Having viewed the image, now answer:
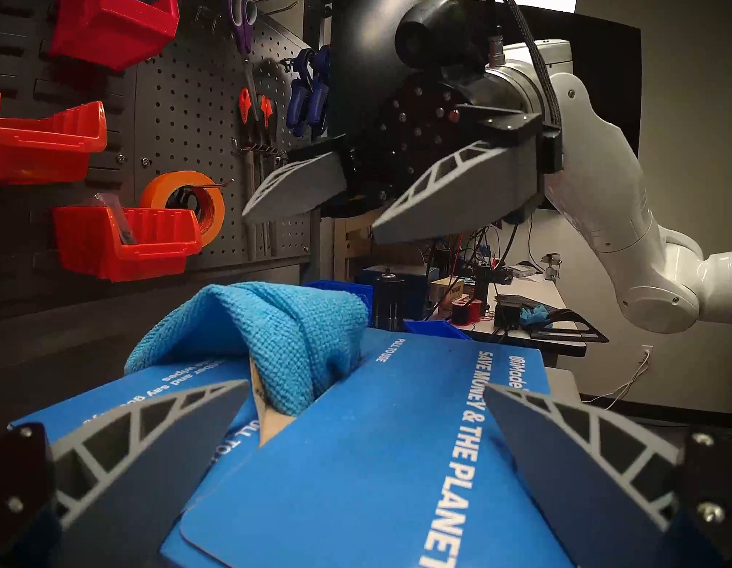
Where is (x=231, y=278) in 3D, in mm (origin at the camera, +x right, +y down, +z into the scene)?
(-255, -11, 661)

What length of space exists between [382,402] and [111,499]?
0.327 ft

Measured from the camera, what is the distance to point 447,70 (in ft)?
0.597

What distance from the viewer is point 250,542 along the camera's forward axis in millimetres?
71

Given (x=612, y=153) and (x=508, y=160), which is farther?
(x=612, y=153)

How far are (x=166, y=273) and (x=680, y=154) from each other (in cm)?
268.8

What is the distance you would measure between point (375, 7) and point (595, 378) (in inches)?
99.94

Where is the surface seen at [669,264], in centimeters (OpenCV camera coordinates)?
(35.0, -2.4, 36.3)

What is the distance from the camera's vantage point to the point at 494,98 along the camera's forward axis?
0.636ft

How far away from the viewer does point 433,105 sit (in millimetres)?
181

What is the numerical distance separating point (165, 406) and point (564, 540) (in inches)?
3.91

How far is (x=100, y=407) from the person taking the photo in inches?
4.69

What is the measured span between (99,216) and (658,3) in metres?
3.041

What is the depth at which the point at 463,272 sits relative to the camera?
139.3 cm

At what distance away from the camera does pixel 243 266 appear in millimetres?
685

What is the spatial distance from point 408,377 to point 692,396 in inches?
116.30

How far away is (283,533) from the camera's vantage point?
0.242 ft

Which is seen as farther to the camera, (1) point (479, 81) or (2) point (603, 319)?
(2) point (603, 319)

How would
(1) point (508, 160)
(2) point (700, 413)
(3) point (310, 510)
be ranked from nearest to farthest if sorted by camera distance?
(3) point (310, 510) < (1) point (508, 160) < (2) point (700, 413)

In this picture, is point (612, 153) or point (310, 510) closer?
point (310, 510)

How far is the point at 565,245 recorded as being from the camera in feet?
7.261

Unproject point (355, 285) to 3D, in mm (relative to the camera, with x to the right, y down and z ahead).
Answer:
(-22, 4, 853)

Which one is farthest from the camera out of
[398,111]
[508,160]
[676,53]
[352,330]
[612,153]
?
[676,53]
